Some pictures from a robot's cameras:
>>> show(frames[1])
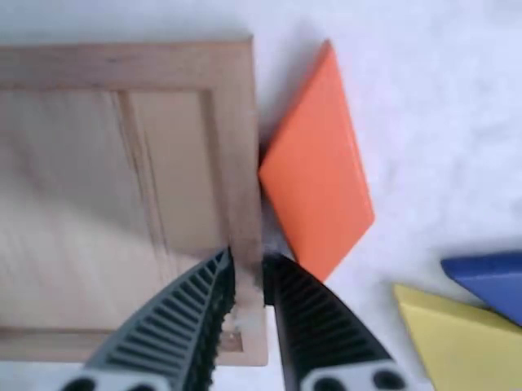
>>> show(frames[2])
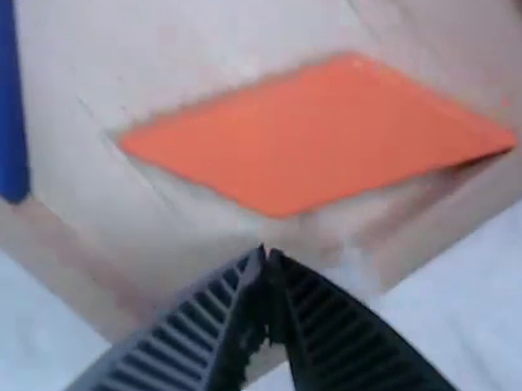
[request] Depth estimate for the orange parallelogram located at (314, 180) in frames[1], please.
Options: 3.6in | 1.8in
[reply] 3.6in
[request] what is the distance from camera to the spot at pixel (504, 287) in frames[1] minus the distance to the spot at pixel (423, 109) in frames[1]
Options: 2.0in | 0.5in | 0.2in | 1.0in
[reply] 1.0in
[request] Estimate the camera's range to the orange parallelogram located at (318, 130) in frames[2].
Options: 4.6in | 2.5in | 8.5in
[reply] 4.6in
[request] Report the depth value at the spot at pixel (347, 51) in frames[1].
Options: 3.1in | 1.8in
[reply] 3.1in
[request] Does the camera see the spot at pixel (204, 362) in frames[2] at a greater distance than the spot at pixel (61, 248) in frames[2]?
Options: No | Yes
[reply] No
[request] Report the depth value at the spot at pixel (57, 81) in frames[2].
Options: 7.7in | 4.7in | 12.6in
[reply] 4.7in
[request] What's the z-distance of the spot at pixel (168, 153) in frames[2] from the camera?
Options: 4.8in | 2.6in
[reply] 4.8in
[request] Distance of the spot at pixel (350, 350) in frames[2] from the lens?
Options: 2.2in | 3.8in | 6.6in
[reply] 3.8in
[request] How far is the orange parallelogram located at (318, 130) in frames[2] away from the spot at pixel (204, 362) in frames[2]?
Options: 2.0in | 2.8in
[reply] 2.0in
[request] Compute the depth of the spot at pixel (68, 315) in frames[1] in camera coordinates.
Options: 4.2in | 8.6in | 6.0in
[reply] 6.0in
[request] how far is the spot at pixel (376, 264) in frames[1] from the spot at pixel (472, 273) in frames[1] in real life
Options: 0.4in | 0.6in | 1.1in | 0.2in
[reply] 1.1in
